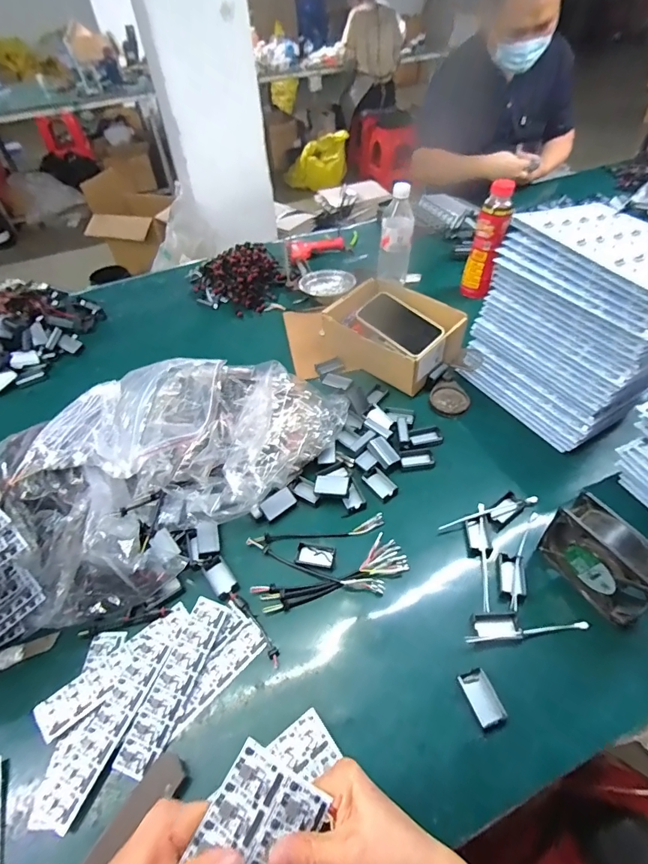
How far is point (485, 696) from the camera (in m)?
0.44
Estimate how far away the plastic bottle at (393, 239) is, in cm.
89.9
